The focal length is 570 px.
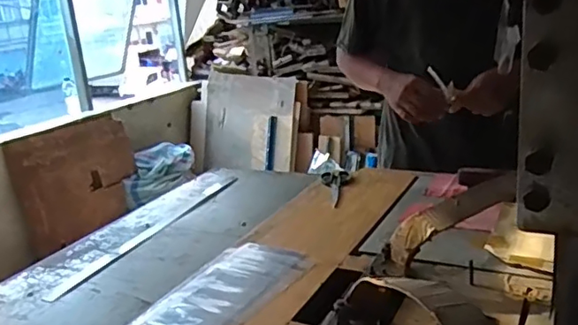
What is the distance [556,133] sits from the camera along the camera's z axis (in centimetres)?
28.6

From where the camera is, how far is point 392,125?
1.457 metres

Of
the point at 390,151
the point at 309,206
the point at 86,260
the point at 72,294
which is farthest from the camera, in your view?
the point at 390,151

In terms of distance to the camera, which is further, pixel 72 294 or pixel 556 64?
pixel 72 294

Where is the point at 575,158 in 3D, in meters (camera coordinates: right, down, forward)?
(0.143, -0.002, 0.285)

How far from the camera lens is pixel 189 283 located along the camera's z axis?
3.051ft

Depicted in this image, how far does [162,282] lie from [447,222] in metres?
0.470

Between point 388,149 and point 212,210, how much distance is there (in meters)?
0.495

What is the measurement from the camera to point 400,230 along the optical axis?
0.843 metres

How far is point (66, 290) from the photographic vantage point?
979mm

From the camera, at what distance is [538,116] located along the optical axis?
28.6 cm

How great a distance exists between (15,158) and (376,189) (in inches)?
81.02

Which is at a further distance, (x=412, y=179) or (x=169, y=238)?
(x=412, y=179)

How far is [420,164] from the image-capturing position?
4.546ft

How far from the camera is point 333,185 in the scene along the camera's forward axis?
4.252ft

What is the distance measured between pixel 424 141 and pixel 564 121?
3.532ft

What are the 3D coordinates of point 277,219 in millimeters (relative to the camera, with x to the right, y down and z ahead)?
(-22, 114, 1145)

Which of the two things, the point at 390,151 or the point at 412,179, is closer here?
the point at 412,179

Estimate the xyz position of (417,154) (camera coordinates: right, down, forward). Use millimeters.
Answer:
(311, -20, 1378)

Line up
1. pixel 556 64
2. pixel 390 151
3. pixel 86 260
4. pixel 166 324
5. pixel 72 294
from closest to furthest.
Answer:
pixel 556 64, pixel 166 324, pixel 72 294, pixel 86 260, pixel 390 151

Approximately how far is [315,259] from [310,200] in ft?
0.904

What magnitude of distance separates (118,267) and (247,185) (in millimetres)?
431

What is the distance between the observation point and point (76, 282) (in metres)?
1.006
